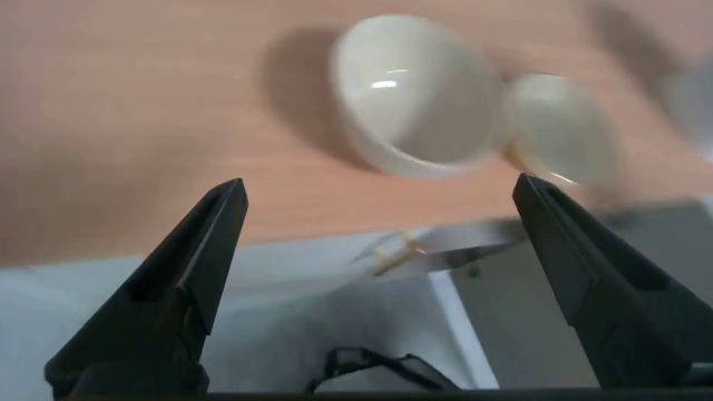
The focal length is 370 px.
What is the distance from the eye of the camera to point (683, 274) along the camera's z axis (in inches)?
21.66

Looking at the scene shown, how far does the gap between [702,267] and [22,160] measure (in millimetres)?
801

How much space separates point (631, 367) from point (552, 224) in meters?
0.043

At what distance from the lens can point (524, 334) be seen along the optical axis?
86.0cm

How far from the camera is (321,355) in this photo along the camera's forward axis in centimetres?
99.9

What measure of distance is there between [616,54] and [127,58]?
69.6 centimetres

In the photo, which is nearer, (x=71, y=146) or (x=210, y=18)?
(x=71, y=146)

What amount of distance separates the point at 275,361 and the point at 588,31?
992 mm

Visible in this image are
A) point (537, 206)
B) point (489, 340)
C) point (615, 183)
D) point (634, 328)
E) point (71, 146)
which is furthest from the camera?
point (489, 340)

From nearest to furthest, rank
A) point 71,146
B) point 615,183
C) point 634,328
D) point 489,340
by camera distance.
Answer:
point 634,328, point 71,146, point 615,183, point 489,340

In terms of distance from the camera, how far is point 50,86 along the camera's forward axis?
0.262 meters

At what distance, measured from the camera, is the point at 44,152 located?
0.242 m

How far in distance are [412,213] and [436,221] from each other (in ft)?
0.077

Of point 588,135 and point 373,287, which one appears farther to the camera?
point 373,287

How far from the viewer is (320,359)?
0.996 m

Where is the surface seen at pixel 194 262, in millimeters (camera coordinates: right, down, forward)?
(-40, 14, 90)

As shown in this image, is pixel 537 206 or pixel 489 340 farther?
pixel 489 340

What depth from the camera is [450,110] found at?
34.1 centimetres

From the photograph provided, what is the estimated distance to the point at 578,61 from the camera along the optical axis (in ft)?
1.749

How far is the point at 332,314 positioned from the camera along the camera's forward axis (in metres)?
1.037

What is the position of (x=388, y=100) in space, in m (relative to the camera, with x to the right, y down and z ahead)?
(0.032, -0.100, 0.350)

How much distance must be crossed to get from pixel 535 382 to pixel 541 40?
29.91 inches

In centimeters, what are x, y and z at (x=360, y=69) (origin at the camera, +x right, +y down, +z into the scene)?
(0.5, -12.0, 32.1)
